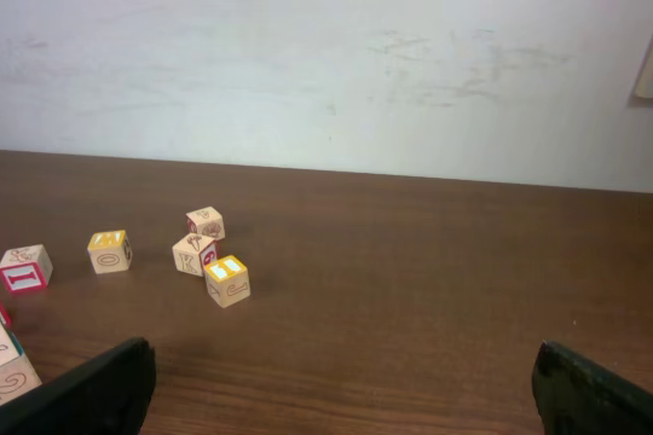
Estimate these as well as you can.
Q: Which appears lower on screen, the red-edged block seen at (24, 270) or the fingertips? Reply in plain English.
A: The fingertips are lower in the 2D image.
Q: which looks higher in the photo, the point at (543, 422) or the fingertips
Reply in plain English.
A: The fingertips are higher in the photo.
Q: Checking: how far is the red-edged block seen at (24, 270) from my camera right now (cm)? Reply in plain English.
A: I'd say 36.1 centimeters.
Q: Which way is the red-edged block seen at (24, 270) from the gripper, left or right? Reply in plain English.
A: Going by the photo, left.
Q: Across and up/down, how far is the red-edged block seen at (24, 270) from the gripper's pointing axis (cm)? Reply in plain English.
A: It's 29.7 centimeters to the left and 12.5 centimeters down in the gripper's frame.
